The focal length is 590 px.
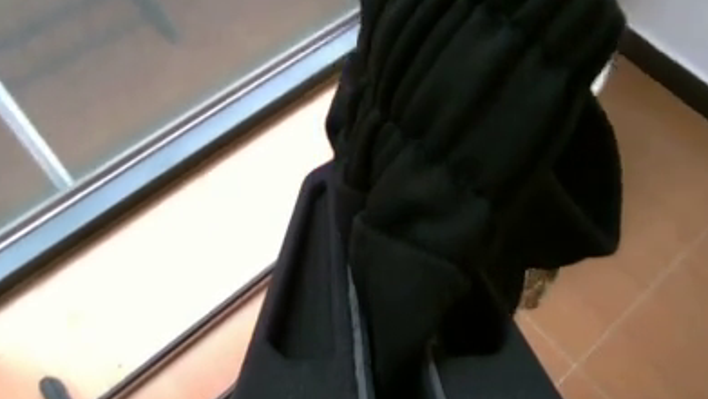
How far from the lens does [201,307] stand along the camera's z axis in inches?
51.10

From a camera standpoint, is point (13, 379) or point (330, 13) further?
point (330, 13)

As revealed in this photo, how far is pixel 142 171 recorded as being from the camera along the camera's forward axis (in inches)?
54.27

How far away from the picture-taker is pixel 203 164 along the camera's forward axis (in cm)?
146.8

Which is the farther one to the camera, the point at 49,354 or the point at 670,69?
the point at 670,69

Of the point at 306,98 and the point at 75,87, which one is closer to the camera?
the point at 75,87

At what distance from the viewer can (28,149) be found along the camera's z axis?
117.0 cm

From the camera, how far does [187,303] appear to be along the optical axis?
1300 mm

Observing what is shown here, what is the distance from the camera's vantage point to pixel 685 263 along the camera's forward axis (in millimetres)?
1419

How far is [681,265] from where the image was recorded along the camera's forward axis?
1.42 metres

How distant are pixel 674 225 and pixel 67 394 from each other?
1430mm

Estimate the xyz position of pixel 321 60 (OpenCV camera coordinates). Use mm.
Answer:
(-90, -372, 1602)

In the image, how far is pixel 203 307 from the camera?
1298 mm

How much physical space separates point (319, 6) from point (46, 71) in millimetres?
748

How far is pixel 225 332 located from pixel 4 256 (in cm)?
50.2

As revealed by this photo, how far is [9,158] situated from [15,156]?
0.01 metres

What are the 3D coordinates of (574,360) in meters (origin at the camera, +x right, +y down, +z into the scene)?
(0.480, 0.351, 1.315)

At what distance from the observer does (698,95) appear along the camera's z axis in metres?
1.66

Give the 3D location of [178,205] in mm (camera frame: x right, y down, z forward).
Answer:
(-423, 16, 1407)

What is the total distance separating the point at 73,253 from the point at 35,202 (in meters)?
0.14

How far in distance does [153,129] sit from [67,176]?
22.7cm
